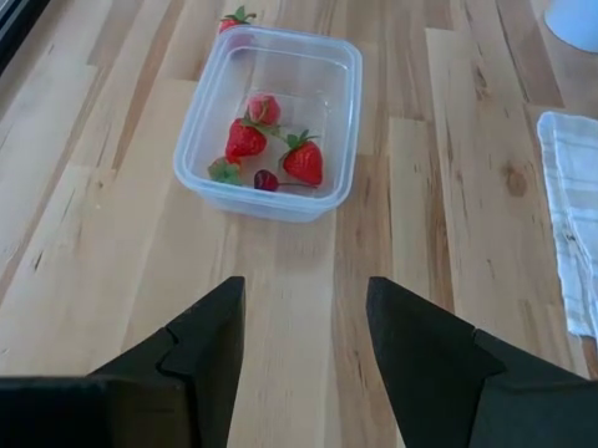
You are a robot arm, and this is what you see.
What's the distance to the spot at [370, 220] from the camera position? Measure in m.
~0.315 metres
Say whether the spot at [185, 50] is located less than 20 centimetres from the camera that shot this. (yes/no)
no
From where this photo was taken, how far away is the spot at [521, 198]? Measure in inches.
~13.4 inches
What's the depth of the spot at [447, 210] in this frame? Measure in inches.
~12.9 inches
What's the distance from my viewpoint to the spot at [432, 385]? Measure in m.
~0.073 metres
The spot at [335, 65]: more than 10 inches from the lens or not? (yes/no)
yes
